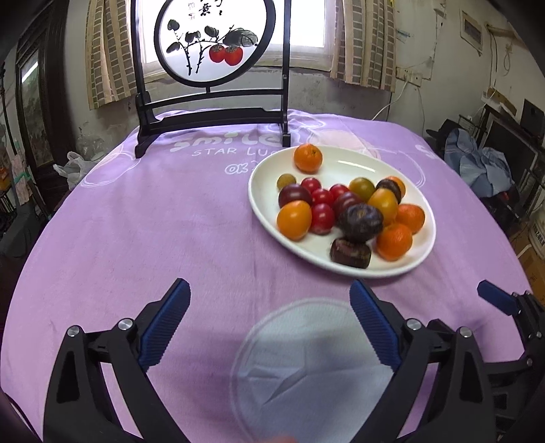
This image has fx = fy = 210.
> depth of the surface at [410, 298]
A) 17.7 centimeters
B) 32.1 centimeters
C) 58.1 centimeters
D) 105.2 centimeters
A
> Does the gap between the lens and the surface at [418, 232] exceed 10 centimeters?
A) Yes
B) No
A
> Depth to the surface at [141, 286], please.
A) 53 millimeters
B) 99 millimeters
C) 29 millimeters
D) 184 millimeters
D
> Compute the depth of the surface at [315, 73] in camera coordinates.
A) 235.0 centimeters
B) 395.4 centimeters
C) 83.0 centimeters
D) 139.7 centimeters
C
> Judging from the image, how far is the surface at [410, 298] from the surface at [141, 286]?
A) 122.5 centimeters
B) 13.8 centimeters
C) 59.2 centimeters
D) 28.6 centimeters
D
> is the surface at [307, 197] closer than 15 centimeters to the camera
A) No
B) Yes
A
